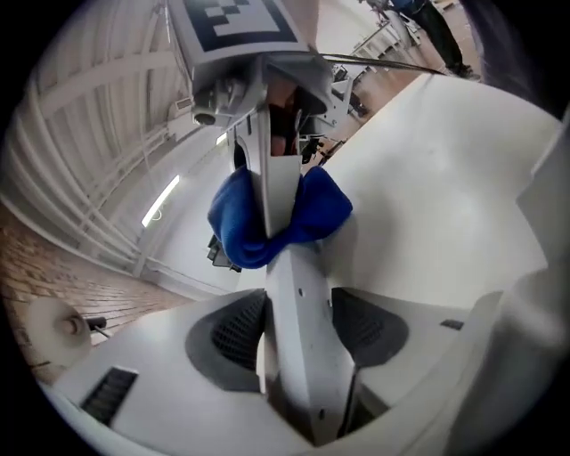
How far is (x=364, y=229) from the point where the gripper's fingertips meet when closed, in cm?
8.1

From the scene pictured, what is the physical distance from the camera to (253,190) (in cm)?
8.8

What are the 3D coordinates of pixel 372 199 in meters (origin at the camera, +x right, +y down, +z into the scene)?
(0.084, -0.025, 0.137)

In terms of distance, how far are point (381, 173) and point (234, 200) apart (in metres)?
0.157

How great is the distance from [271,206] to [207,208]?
4.309 metres

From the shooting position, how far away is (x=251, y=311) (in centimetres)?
7.1

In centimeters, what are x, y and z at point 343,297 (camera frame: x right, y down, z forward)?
(3.0, 4.9, 7.8)

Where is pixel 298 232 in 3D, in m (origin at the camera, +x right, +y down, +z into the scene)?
(0.002, 0.009, 0.116)

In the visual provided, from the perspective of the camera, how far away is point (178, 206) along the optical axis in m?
2.988

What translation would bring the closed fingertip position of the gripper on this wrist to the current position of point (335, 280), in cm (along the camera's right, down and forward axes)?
(3.4, 0.9, 2.6)

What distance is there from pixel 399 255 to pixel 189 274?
3817 millimetres

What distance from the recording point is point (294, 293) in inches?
3.36

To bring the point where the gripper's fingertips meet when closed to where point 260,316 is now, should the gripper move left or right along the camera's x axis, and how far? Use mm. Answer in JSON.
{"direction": "left", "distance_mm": 33}

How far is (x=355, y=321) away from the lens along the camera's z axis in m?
0.065

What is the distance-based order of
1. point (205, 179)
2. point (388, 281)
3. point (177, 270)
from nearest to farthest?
point (388, 281) < point (177, 270) < point (205, 179)

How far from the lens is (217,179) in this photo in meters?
3.928

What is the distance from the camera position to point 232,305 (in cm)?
6.1

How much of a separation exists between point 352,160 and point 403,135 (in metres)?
0.091

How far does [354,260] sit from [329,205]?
0.061 meters

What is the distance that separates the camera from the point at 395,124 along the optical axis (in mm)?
138

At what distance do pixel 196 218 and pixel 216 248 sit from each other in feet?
4.571

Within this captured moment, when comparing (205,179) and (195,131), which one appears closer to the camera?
(195,131)

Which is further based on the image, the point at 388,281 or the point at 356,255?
the point at 356,255

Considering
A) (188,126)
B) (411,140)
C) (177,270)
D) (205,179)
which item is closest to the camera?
(411,140)

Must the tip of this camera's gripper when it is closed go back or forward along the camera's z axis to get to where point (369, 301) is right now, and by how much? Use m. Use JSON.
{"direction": "back", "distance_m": 0.049}

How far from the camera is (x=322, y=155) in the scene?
1996mm

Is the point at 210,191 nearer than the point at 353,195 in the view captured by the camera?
No
